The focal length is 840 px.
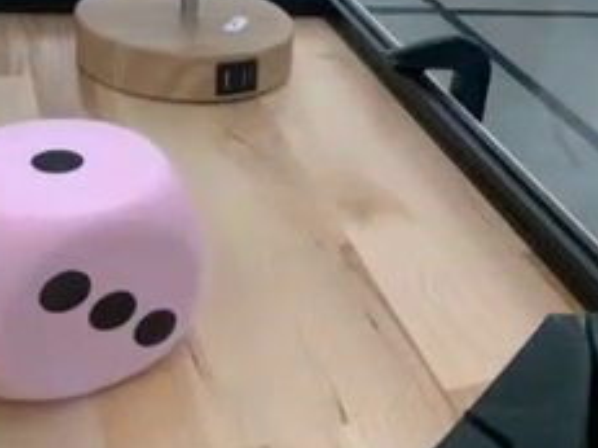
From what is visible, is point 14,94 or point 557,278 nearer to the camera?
point 557,278

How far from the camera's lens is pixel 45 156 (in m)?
0.333

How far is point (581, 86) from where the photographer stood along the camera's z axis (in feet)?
9.115

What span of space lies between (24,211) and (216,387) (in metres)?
0.101

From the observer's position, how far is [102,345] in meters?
0.331

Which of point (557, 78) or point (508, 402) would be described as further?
point (557, 78)

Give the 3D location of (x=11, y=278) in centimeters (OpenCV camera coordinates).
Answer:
(-8.8, 1.7, 29.8)

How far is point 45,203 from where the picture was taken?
0.307 metres

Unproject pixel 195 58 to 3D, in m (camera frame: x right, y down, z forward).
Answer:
(-0.060, -0.102, 0.545)

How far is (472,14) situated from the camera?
10.723 ft

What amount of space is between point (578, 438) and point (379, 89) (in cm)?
54.6

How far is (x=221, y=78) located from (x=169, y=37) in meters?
0.042

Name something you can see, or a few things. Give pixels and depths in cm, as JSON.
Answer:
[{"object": "pink die", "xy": [55, 260], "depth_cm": 30.0}]

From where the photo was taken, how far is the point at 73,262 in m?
0.305

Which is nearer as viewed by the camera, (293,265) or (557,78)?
(293,265)

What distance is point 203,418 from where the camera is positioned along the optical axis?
338 mm

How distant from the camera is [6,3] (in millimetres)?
649

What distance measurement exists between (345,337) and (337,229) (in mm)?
86
